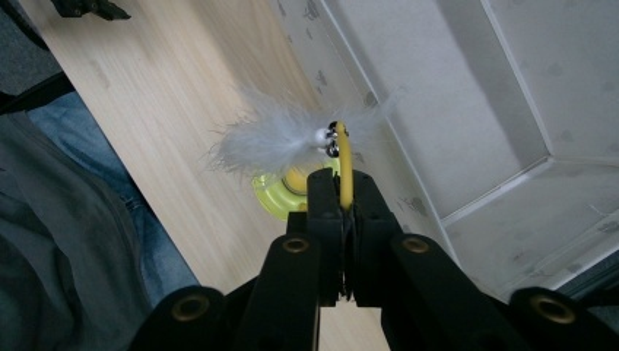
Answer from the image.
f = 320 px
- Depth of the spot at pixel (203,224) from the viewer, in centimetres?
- ~43.3 centimetres.
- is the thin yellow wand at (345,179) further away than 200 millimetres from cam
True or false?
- False.
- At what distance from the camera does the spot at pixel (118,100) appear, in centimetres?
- ~41.2 centimetres.
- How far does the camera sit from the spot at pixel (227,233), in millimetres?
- ~437 millimetres.
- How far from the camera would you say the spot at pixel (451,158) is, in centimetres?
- ~45.3 centimetres.
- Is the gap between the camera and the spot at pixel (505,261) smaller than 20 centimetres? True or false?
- False.
